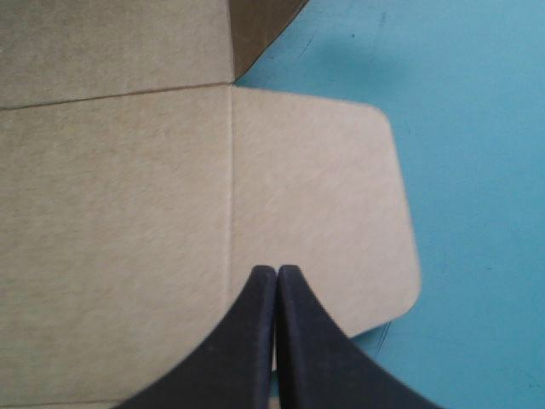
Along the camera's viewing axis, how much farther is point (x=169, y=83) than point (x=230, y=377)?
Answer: 23 centimetres
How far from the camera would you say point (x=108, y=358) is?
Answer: 21 centimetres
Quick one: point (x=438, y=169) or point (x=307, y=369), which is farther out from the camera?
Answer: Point (x=438, y=169)
